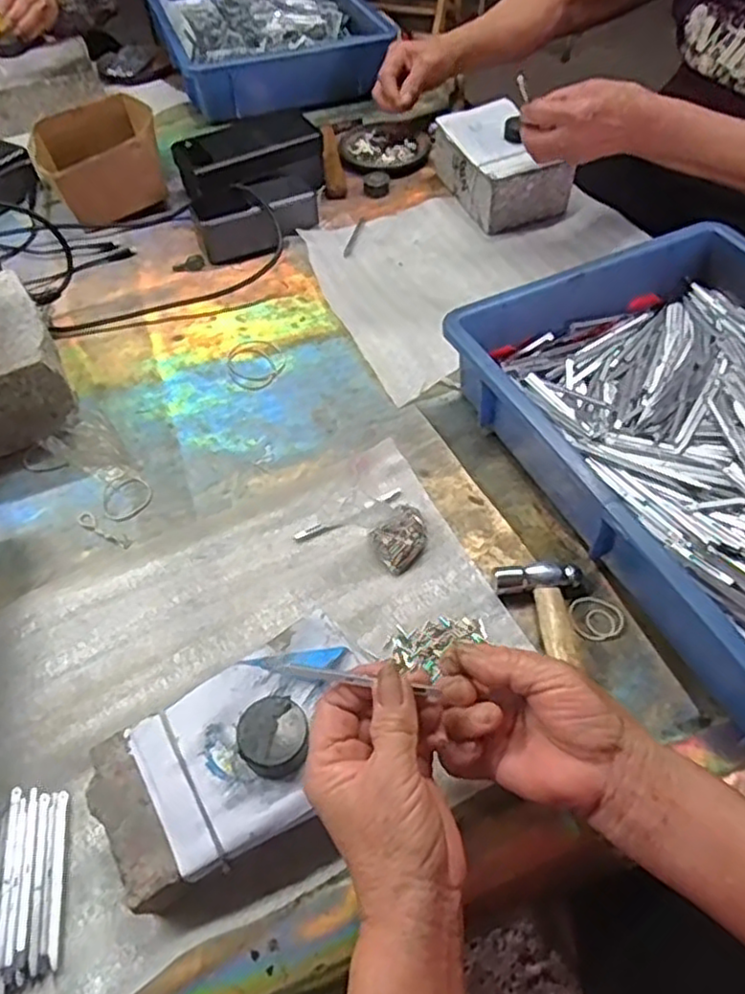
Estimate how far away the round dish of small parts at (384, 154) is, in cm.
88.4
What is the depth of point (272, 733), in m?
0.371
